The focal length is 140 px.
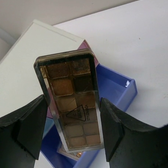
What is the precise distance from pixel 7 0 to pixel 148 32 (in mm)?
475

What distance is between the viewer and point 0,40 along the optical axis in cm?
61.6

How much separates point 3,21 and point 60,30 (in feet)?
1.441

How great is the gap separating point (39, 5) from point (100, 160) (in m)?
0.519

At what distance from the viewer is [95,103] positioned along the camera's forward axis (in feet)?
0.467

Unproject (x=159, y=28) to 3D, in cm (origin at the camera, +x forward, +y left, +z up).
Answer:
(37.9, -19.8, 14.4)

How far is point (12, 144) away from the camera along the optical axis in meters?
0.070

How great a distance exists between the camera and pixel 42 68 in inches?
4.77

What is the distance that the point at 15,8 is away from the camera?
0.518m

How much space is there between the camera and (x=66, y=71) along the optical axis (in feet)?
0.405

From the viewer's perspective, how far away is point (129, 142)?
0.204 ft

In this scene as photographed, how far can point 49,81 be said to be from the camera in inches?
5.03

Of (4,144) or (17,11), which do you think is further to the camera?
(17,11)

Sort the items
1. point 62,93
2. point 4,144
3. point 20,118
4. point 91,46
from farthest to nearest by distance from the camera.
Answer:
point 91,46 → point 62,93 → point 20,118 → point 4,144

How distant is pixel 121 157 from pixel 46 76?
0.085 metres

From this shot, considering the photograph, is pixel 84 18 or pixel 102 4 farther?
pixel 84 18

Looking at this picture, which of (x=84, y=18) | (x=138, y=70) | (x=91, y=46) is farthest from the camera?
(x=84, y=18)

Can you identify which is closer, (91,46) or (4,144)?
(4,144)

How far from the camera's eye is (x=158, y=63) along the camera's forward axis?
34.3 centimetres

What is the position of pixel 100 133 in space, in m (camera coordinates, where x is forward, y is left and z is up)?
(0.162, -0.019, -0.056)

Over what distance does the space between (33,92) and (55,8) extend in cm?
38.9

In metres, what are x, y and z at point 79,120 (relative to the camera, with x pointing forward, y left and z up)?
(0.151, 0.005, -0.038)

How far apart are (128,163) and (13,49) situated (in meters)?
0.340
